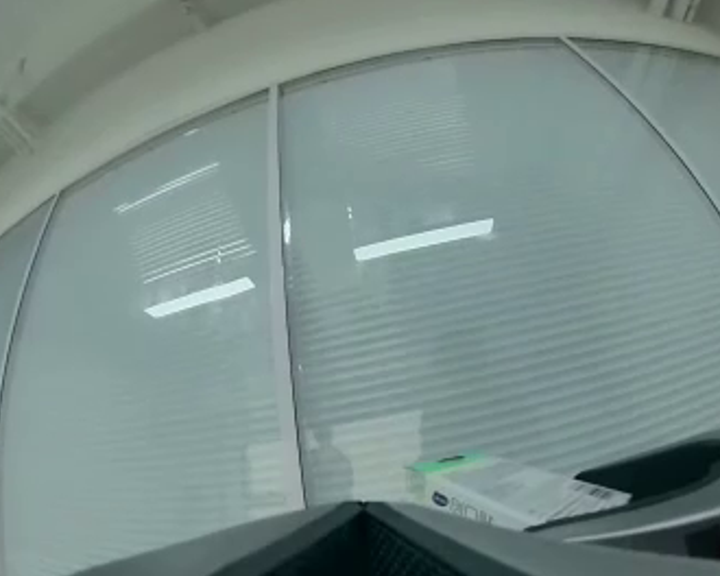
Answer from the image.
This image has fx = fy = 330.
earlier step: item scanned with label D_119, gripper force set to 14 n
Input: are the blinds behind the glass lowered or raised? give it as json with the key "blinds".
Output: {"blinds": "lowered"}
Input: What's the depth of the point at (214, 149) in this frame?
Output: ~94.6 cm
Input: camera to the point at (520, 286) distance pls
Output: ~56.8 cm
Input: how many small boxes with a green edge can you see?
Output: there's one box with a green edge.
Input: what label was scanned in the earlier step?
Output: it was D_119
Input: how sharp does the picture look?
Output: a bit soft and blurry
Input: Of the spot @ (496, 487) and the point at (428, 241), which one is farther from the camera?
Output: the point at (428, 241)
